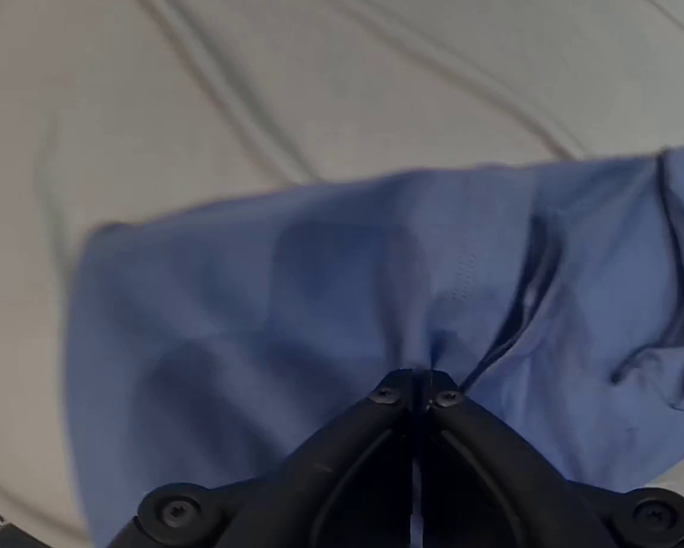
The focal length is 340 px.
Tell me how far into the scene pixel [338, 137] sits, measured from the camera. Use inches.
approximately 5 inches
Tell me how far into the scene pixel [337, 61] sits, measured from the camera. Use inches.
approximately 6 inches
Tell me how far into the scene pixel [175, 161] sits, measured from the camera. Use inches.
approximately 6 inches
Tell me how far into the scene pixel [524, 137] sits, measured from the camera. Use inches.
approximately 5 inches
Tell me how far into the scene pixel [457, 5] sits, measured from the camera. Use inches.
approximately 6 inches
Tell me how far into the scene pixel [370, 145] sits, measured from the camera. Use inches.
approximately 5 inches
